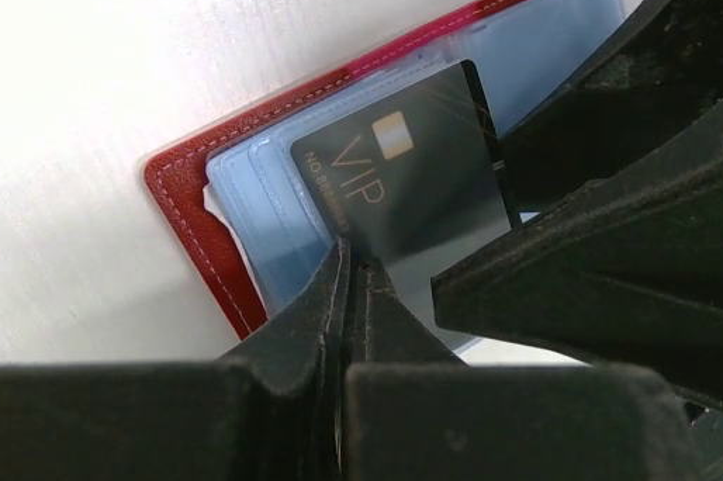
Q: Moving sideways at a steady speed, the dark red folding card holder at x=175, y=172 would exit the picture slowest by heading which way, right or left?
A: right
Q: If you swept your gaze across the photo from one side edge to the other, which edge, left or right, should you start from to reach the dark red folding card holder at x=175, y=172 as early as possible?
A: left
